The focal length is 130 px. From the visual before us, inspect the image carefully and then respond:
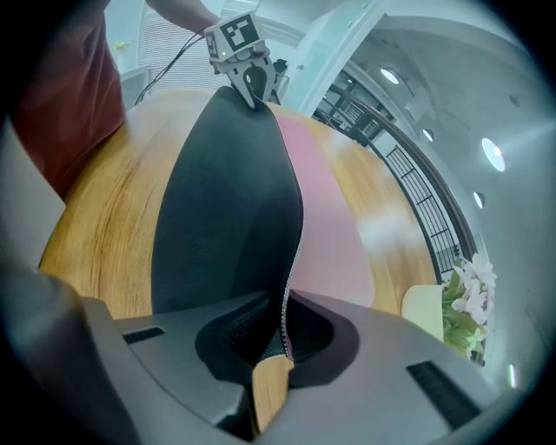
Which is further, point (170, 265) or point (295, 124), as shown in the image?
point (295, 124)

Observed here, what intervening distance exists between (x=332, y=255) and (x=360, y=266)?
0.056 metres

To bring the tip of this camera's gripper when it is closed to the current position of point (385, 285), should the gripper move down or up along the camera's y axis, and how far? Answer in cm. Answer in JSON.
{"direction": "down", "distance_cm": 4.8}

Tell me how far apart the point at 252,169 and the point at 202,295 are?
5.54 inches

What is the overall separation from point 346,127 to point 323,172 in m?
5.866

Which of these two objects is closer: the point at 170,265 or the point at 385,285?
the point at 170,265

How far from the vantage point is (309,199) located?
17.8cm

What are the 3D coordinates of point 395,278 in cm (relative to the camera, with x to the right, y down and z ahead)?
(21.9, 10.4, 19.6)

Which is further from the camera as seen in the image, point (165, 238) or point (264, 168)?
point (264, 168)

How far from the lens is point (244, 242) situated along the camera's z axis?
0.118m

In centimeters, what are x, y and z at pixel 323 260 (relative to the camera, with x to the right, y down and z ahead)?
(4.8, 4.1, 14.4)

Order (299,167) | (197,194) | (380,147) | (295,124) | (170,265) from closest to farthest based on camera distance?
(170,265), (197,194), (299,167), (295,124), (380,147)

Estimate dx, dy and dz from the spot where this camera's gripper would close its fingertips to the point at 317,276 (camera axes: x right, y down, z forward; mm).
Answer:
(45, 2, 26)

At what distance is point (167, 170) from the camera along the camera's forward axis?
0.113 m

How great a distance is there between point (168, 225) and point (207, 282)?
0.064 meters

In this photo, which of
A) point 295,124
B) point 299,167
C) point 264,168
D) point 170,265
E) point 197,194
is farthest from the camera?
point 295,124

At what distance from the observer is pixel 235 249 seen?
114 mm

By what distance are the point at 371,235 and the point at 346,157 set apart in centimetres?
23.6

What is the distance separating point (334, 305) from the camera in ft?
0.242

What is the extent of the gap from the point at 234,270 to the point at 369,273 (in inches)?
7.27

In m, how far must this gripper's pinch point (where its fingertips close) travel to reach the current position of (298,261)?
0.038

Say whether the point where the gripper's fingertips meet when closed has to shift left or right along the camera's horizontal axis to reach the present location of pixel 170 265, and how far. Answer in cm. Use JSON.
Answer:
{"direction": "left", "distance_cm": 9.1}

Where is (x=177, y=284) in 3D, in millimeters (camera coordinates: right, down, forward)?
(-89, 51, 89)

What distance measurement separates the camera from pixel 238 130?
16.4cm

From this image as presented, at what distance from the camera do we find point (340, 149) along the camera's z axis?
0.339 metres

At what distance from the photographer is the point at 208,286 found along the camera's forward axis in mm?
99

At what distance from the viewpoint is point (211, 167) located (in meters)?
0.132
